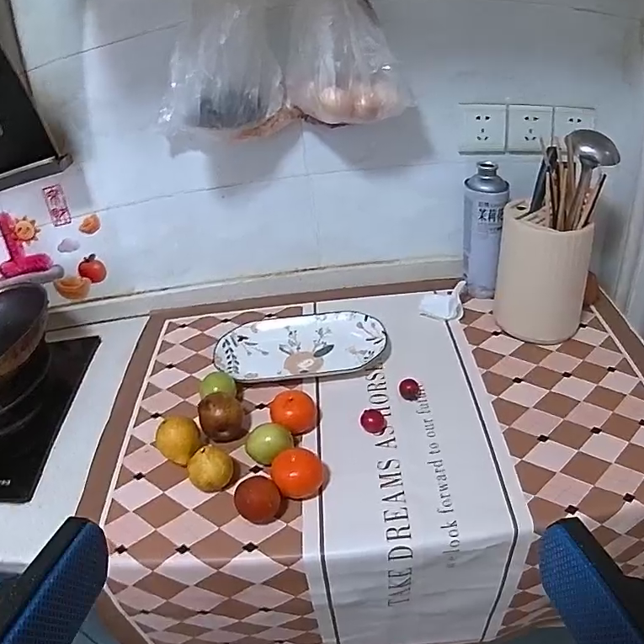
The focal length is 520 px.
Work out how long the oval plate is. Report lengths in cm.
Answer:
27.6
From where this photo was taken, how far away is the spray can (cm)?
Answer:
78.5
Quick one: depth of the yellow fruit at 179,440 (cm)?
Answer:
66.0
